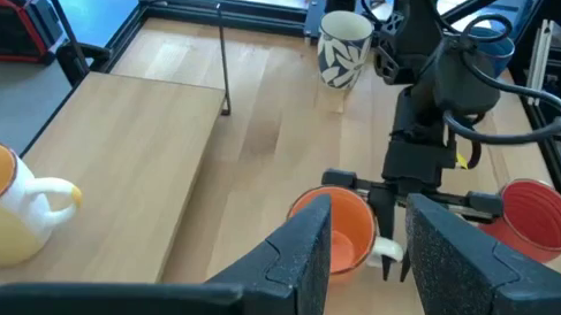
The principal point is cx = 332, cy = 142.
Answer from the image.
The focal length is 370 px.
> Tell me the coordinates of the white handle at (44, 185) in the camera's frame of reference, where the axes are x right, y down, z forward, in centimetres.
(-24.9, 3.7, 31.8)
